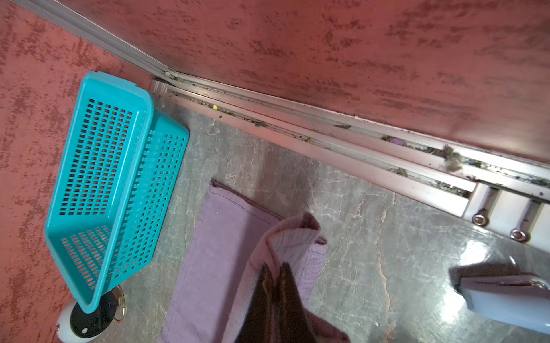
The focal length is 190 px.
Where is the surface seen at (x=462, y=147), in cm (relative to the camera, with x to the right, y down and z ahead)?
(23.1, -2.3, 23.3)

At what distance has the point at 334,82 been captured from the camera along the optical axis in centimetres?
21.0

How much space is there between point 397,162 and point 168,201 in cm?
40.2

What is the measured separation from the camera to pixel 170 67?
1.608 ft

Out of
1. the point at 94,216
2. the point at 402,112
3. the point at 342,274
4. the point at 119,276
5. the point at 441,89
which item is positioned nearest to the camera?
the point at 441,89

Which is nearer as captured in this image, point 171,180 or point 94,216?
point 171,180

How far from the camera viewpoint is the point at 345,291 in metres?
0.237

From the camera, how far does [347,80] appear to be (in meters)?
0.196

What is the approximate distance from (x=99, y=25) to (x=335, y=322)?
0.606 meters

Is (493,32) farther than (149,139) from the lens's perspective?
No

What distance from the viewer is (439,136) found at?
9.69 inches

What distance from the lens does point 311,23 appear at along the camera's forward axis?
0.447 feet

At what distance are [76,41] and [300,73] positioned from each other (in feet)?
1.510

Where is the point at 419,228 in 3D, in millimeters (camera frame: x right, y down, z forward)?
(161, 61, 209)

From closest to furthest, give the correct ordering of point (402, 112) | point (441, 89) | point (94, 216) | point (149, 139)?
point (441, 89) < point (402, 112) < point (149, 139) < point (94, 216)

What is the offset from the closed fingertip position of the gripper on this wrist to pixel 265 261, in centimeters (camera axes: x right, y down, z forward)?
(-0.4, -0.3, 1.0)

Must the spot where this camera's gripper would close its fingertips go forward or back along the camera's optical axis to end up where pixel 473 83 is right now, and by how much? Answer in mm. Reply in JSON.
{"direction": "forward", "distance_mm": 36}

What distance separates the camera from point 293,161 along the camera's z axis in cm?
28.3

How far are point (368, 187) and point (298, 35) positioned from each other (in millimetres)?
174

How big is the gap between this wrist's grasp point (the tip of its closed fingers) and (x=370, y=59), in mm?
159

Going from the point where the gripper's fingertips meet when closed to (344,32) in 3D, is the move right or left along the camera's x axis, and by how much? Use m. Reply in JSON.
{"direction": "right", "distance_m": 0.049}

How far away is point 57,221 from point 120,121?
9.63 inches

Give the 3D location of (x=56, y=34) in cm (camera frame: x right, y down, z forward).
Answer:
(-39.4, -22.8, 35.1)

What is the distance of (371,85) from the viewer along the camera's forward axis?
0.612 ft

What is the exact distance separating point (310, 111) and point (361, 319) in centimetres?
27.8

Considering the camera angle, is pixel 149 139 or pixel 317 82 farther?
pixel 149 139

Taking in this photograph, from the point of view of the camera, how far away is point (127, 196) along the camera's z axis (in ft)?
0.944
